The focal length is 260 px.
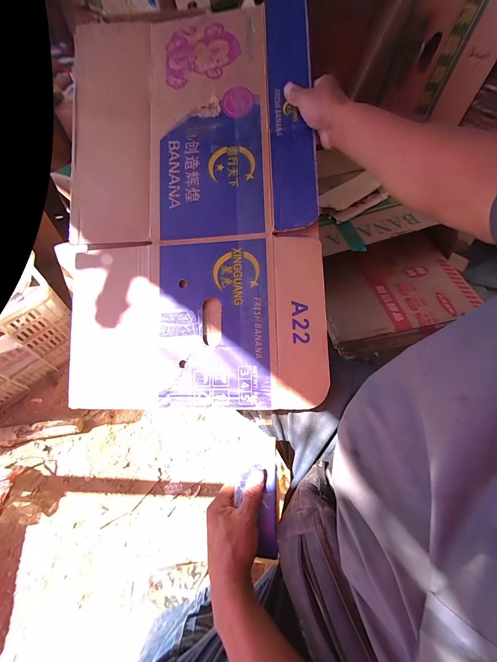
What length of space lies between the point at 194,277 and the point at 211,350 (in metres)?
0.12

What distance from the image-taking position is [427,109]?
1.21m

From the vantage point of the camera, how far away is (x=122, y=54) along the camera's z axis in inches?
18.51

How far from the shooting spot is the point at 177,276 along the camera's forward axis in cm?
42.9

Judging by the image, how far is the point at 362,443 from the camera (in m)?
0.29

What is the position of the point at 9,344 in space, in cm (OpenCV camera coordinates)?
(-66.3, 3.7, 70.4)

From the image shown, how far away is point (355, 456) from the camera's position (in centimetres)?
28.2

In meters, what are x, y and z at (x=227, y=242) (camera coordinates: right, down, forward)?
(-0.035, -0.143, 0.430)

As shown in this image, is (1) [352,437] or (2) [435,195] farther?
(2) [435,195]

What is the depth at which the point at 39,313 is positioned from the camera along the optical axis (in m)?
0.72

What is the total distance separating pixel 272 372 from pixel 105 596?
737mm

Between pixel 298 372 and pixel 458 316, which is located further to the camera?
pixel 458 316

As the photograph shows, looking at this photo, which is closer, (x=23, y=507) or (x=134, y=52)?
(x=134, y=52)

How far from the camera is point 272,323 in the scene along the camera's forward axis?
16.13 inches

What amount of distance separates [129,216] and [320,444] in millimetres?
482

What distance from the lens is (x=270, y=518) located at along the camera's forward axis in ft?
1.17

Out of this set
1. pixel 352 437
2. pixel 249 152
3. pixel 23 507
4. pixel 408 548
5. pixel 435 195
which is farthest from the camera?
pixel 23 507

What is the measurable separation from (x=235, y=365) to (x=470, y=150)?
1.281 feet

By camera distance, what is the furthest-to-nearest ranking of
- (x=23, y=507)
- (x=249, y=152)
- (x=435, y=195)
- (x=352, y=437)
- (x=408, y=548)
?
(x=23, y=507) → (x=249, y=152) → (x=435, y=195) → (x=352, y=437) → (x=408, y=548)

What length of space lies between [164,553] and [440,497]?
0.75 meters

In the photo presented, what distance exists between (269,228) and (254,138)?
0.16 meters

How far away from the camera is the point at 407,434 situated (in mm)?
257

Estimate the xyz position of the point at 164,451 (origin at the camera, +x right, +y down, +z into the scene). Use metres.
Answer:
(-0.263, 0.375, 0.803)
